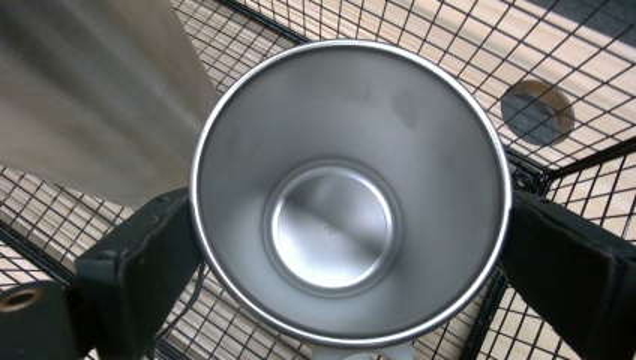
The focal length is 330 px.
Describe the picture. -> A black gripper holds an empty metal cup, seen from above, over black wire mesh with a pale wood-like surface behind it.
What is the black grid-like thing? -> It is a wire mesh, like the side or bottom of a wire basket.
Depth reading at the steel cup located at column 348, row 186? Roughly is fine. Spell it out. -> One hundred thirty-one millimetres.
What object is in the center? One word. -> Cup
